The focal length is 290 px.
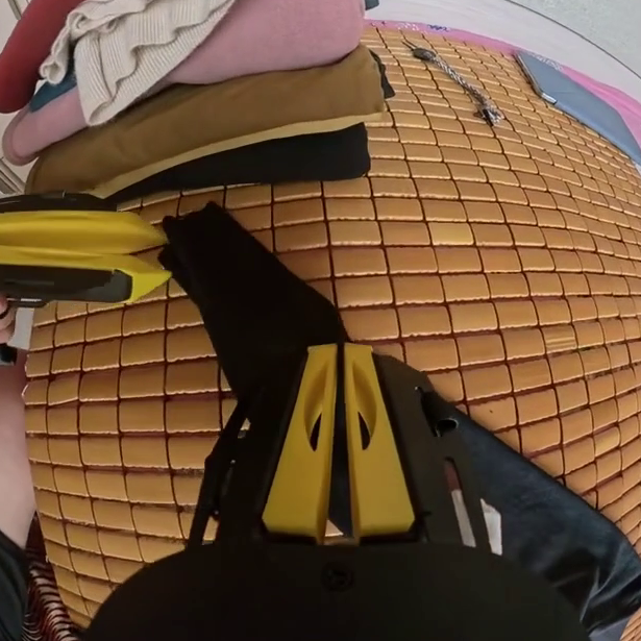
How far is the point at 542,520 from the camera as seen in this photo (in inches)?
4.92

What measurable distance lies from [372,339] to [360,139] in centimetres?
13.2

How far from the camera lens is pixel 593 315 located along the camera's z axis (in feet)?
0.561

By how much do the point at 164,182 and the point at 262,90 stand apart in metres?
0.104

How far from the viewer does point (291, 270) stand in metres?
0.178

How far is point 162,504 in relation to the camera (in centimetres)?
13.2

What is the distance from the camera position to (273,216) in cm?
19.0

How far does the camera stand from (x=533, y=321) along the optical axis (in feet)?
0.551

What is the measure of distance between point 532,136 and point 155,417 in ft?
1.405

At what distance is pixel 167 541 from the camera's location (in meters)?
0.125

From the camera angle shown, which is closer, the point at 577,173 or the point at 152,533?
the point at 152,533

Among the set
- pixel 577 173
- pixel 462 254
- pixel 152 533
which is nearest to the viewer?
pixel 152 533

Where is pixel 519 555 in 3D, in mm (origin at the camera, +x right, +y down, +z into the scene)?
(126, 147, 120)

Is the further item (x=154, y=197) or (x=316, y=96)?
(x=154, y=197)

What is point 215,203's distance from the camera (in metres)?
0.195

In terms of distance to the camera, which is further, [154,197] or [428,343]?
[154,197]

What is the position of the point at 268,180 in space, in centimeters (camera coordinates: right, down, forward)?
(-3.7, -9.8, 19.4)

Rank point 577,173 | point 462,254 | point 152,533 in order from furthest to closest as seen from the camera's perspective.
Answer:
point 577,173 → point 462,254 → point 152,533

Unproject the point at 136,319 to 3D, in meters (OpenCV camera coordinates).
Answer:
(-0.118, -0.003, 0.167)

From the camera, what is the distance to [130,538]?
0.406ft

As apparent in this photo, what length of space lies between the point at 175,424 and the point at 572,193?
39.0 cm

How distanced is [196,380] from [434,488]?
139 millimetres

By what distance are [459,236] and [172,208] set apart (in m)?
0.208
